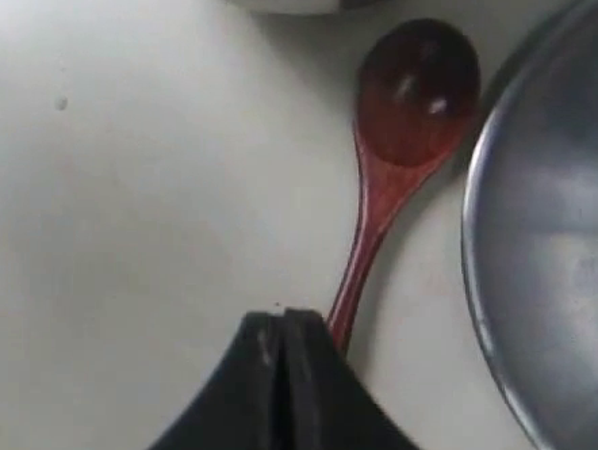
camera to the steel plate @ (594, 205) distance pls
(Unit: centimetres) Format: JSON
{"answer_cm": 22.2}
Is the fingertip distance to the reddish wooden spoon @ (420, 79) shorter than 10 centimetres? Format: JSON
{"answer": false}
In the left-right direction, how far is the steel plate @ (594, 205) from the fingers (centimetres)? Format: JSON Use signs: + is left.
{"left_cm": -10.3}
